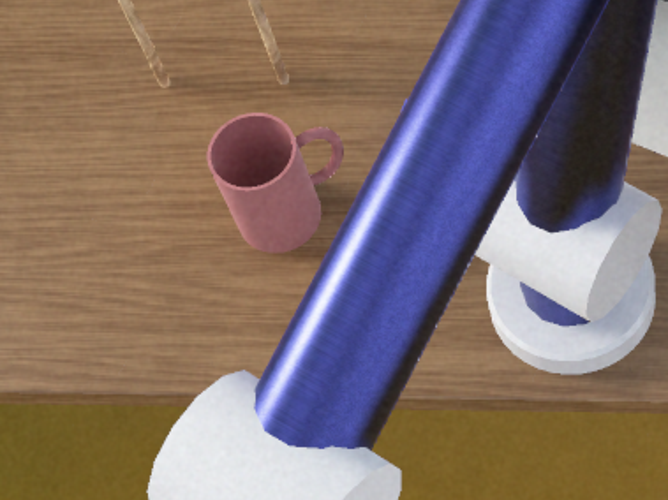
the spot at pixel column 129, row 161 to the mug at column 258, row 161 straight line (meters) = 0.14
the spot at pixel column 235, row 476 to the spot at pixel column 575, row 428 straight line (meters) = 1.30
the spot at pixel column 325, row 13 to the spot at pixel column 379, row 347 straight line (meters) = 0.66
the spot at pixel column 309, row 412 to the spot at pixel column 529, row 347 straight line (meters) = 0.41
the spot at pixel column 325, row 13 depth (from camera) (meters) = 1.66
